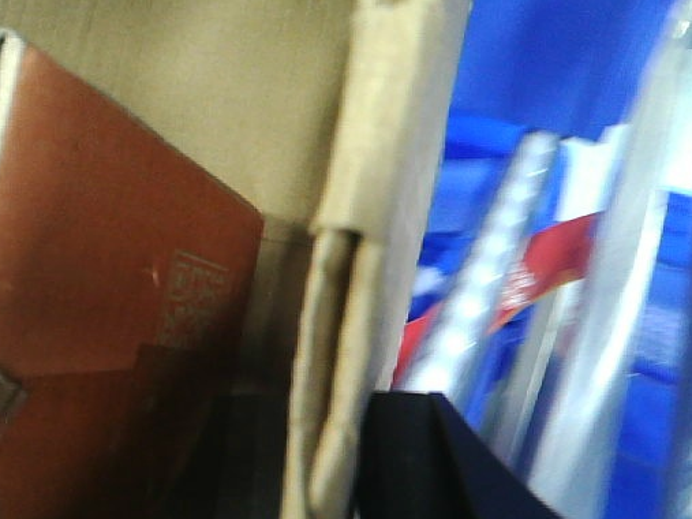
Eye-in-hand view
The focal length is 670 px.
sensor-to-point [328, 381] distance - 0.08 meters
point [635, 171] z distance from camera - 0.52 meters
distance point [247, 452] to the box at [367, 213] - 0.05 meters
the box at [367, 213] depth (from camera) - 0.08 meters
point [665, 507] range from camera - 0.39 meters
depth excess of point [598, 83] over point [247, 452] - 0.45 meters
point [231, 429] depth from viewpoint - 0.11 meters
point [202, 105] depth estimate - 0.28 meters
